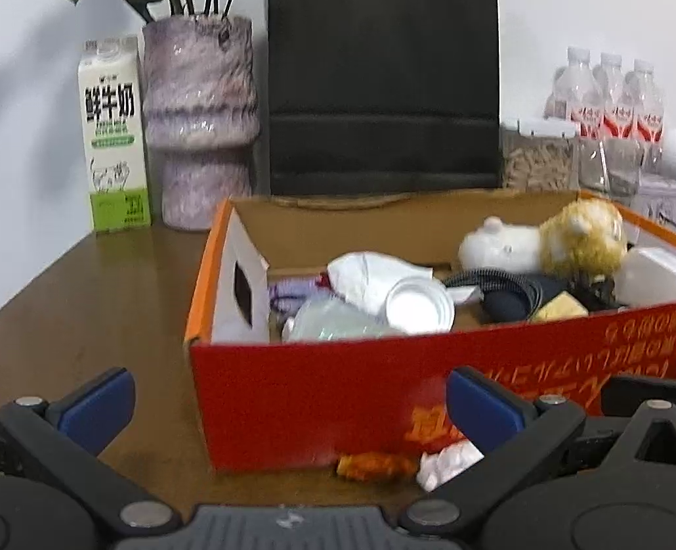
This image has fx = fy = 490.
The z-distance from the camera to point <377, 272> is 30 cm.
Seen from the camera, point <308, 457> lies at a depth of 21 cm.
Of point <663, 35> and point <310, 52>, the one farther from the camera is point <663, 35>.
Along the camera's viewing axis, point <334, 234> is 41 cm out.
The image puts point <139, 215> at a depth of 56 cm.
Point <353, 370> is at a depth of 19 cm.
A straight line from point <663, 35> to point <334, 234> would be 65 cm long.
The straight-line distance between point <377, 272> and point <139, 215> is 38 cm.
